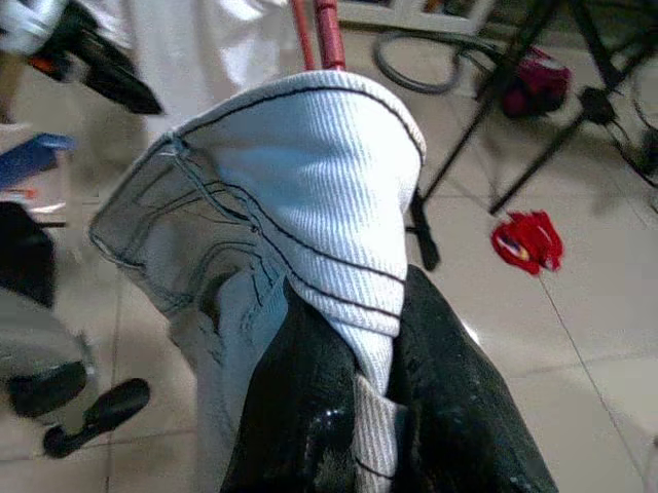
- Which is closer to where the photo was taken from, the spot at pixel column 154, row 396 or the spot at pixel column 175, row 149?
- It looks like the spot at pixel column 175, row 149 is nearer.
- distance from camera to the spot at pixel column 321, row 321?
- I'd estimate 2.5 inches.
- Give me the direct distance from the spot at pixel column 63, row 242 to the spot at pixel column 154, row 396.
- Close to 17.7 inches.
